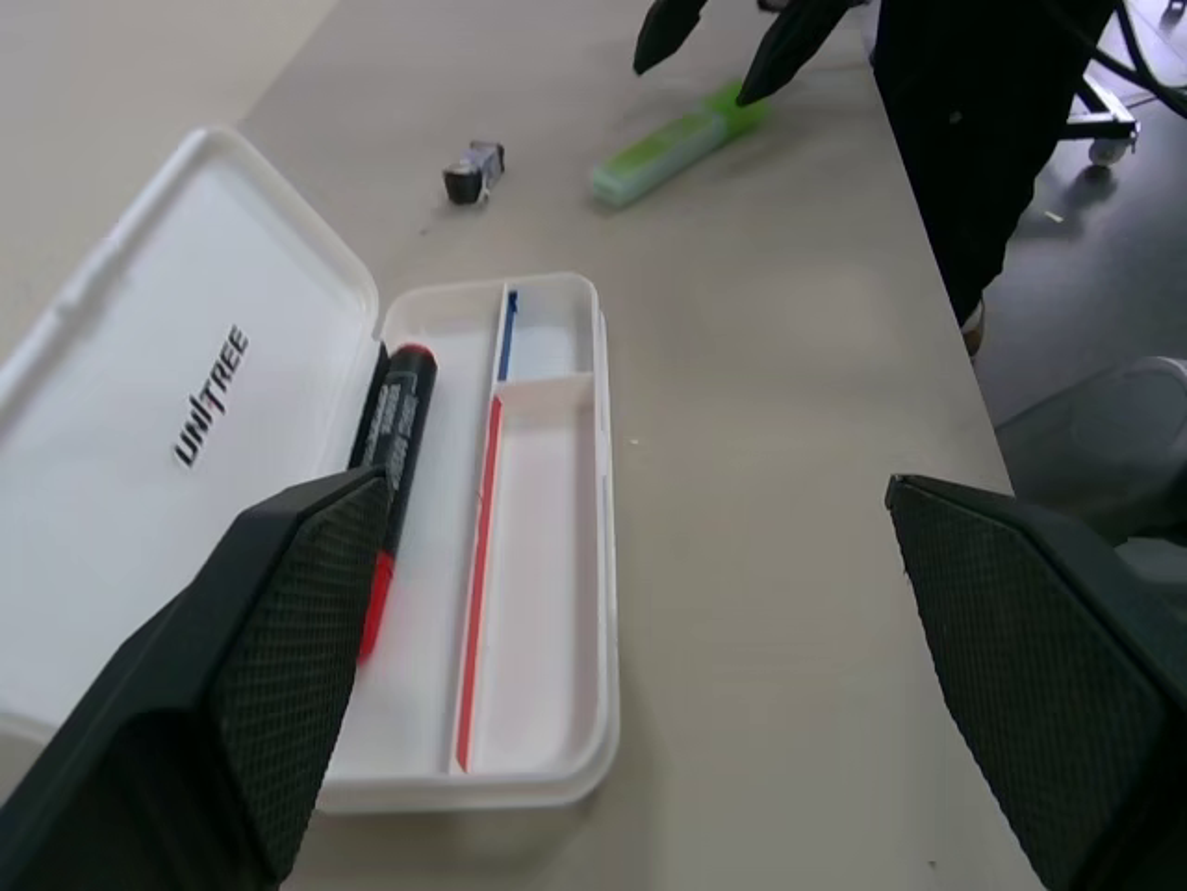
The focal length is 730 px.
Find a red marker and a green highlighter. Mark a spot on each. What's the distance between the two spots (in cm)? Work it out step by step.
Red marker: pixel (401, 407), depth ≈ 23.5 cm
Green highlighter: pixel (701, 130), depth ≈ 34.3 cm
Gap in the image plane ≈ 17.8 cm
Depth gap = 34.3 - 23.5 = 10.8 cm
Distance = √(gap in the image plane² + depth gap²) = √(17.8² + 10.8²) = 20.8 cm
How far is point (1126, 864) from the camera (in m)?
0.06
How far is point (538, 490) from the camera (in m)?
0.24
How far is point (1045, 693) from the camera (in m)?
0.07
